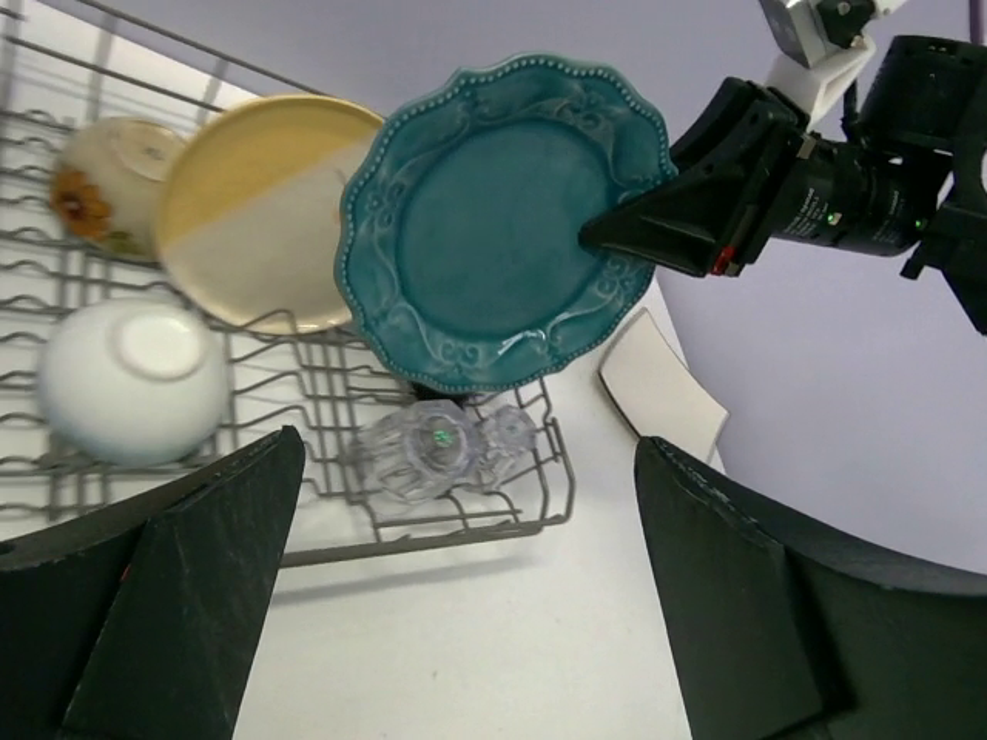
Is the fingertip distance to the white bowl near column 131, row 370 shorter than 19 centimeters? True or false?
False.

how much left or right till im lined up with the flowered bowl near column 111, row 168
Tell me briefly.
My estimate is 26.8 centimeters left.

How far back from the lens is the flowered bowl near column 111, row 168? Tell me briefly.
42.4 centimeters, roughly.

In the approach direction, what's the distance between the fingertips and the teal scalloped plate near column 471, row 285? Tell me briefly.
That'd be 19.7 centimeters.

